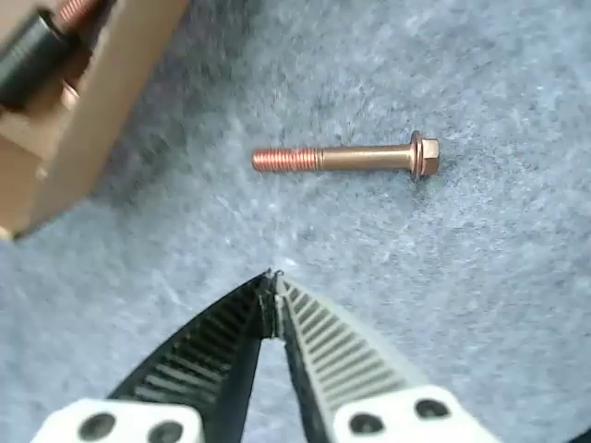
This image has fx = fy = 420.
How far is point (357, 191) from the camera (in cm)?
18.2
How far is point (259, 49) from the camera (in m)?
0.162
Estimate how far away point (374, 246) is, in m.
0.192
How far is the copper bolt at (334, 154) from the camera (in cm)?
16.8
